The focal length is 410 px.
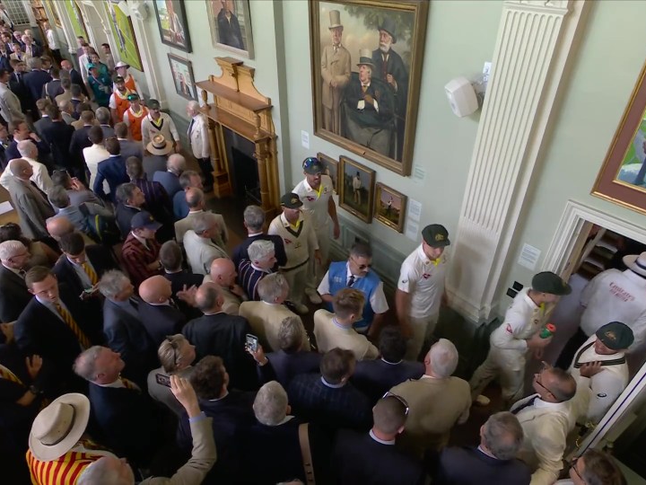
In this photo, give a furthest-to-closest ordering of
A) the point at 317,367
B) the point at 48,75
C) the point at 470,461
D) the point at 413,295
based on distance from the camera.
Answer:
the point at 48,75 → the point at 413,295 → the point at 317,367 → the point at 470,461

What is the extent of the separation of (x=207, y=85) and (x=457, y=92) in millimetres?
4146

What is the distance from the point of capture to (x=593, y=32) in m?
2.35

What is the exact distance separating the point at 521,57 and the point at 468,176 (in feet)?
3.13

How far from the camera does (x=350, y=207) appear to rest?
4792 mm

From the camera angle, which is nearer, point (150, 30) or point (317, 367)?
point (317, 367)

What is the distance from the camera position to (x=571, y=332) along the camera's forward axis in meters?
3.84

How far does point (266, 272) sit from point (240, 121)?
2975 millimetres

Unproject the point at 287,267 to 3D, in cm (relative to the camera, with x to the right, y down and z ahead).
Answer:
(-35, 25, 415)

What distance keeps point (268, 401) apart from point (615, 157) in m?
2.48

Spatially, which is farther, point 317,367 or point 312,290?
point 312,290

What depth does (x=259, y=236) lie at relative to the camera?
3589mm

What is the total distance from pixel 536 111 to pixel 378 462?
2.34 meters

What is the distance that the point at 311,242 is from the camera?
426cm

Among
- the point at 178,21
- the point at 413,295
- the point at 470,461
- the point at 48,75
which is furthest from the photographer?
the point at 48,75

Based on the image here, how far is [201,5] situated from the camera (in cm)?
557

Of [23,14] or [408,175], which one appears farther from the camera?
[23,14]

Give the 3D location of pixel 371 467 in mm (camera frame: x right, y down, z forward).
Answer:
(249, 1164, 2137)

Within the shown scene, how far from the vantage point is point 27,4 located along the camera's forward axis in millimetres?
14874

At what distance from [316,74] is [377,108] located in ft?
2.91

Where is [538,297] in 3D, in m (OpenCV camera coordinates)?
(1.57, 0.40, 2.98)

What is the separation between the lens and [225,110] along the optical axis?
235 inches

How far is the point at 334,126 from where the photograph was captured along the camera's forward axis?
439 cm
